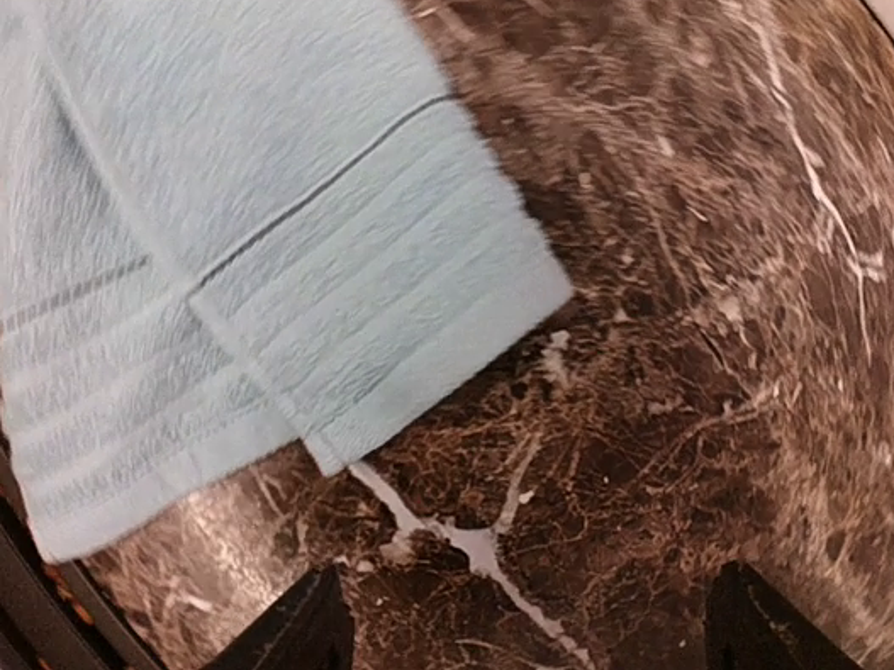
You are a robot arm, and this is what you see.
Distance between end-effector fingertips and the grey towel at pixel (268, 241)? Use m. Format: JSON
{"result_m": 0.125}

